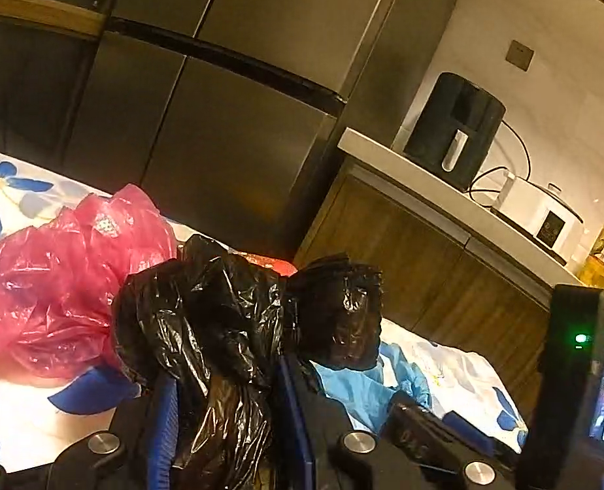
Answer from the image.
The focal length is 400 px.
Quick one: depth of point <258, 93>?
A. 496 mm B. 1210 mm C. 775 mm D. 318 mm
C.

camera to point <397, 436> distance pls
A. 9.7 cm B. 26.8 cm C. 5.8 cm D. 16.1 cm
D.

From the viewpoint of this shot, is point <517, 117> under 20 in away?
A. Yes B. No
B.

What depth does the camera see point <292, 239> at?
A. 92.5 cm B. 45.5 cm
A.

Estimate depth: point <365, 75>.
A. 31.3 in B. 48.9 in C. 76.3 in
A.

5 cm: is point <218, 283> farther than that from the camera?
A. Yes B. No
A.

